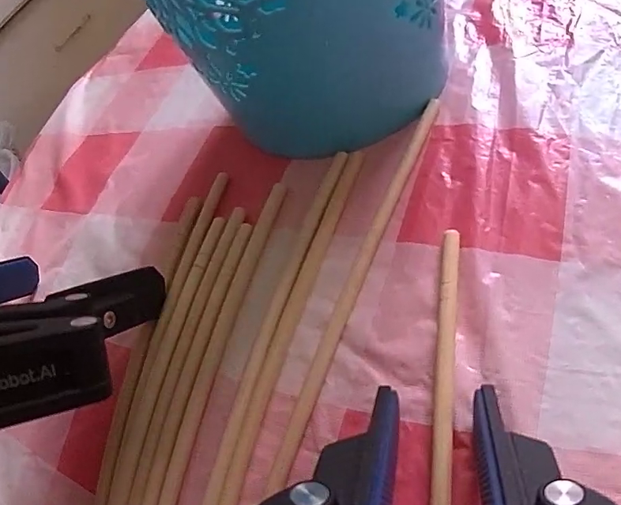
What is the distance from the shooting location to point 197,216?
20.4 cm

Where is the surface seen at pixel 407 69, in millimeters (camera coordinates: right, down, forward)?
(33, -69, 170)

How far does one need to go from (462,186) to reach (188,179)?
4.87 inches

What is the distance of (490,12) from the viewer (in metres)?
0.216

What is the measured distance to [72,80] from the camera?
117.4cm

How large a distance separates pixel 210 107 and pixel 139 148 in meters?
0.045

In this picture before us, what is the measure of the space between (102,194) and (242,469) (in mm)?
167

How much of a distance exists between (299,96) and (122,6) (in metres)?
1.396

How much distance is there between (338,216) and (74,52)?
1.309 m

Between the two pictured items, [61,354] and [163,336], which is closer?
[61,354]

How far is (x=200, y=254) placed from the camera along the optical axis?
19.0 centimetres

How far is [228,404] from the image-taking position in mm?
151

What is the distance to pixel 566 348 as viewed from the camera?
0.120 m

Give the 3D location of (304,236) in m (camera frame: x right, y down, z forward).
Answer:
(-0.002, -0.006, 0.175)

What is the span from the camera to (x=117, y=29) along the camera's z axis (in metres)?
1.260

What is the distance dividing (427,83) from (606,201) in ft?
0.276

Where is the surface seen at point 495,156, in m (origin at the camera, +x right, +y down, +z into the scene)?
(0.066, -0.036, 0.165)

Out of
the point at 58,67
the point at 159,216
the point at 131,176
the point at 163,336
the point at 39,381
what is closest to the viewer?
the point at 39,381

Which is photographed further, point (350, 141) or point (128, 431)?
point (350, 141)

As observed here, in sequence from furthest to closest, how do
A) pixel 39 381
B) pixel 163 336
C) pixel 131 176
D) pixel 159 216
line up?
pixel 131 176
pixel 159 216
pixel 163 336
pixel 39 381

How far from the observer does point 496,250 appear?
145 millimetres

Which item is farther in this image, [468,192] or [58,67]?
[58,67]

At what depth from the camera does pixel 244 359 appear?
15.8 centimetres
